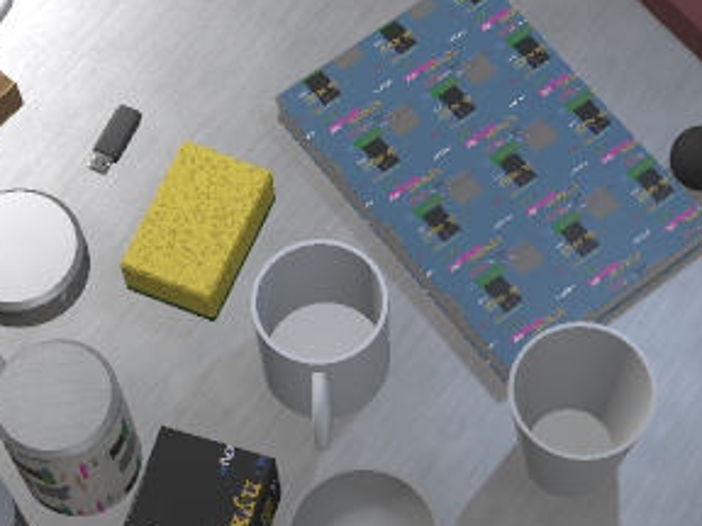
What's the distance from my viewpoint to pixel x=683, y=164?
1.28 m.
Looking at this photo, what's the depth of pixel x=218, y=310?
1.27 m.
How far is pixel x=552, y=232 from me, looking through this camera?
1.27 m.
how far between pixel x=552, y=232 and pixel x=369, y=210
0.12 m.
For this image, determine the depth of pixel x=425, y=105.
1.31 m.
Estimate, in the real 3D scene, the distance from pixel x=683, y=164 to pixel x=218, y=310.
0.31 m.
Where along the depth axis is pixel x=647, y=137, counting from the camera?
1.32 m.
